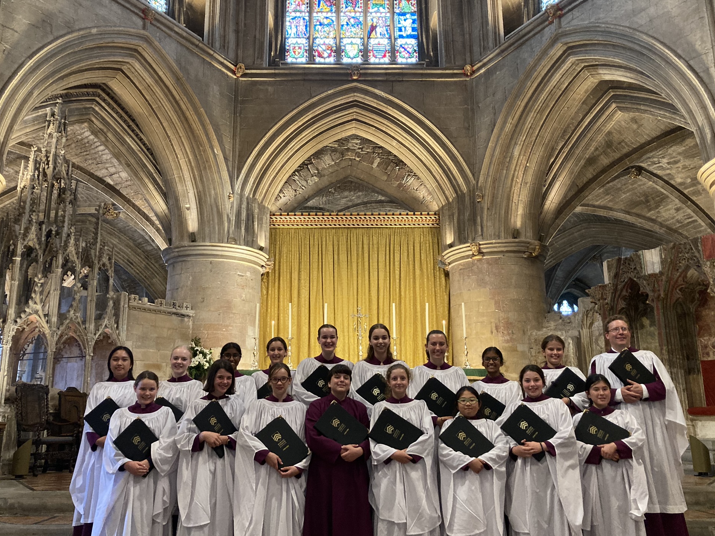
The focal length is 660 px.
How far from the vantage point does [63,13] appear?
33.1ft

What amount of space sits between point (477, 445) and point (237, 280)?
892 centimetres

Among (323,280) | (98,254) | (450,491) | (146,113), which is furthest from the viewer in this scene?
(323,280)

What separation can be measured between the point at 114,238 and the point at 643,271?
48.9 feet

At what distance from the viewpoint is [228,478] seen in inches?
171

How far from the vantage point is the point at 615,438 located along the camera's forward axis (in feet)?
13.9

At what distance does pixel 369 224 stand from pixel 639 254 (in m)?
5.81

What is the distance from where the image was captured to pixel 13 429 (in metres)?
8.17

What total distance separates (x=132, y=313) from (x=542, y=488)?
8272 millimetres

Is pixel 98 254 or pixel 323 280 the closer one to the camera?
pixel 98 254

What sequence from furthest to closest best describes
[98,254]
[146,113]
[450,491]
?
1. [146,113]
2. [98,254]
3. [450,491]

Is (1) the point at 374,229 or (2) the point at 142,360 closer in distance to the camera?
(2) the point at 142,360

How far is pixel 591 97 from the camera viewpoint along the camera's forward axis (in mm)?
12752

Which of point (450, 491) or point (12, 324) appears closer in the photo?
point (450, 491)

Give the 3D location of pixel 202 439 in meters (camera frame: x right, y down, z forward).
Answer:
(-0.99, 1.10, 4.20)

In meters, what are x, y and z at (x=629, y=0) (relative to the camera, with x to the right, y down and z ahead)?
(4.28, -4.22, 10.46)

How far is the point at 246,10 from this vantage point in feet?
45.1

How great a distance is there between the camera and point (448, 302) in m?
14.3

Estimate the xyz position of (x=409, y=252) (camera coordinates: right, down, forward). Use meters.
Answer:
(1.13, -0.33, 14.50)

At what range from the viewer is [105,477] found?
4412 millimetres

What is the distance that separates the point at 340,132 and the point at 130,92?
4211 mm

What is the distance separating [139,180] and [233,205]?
8.46ft

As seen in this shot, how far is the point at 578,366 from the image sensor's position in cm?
1222
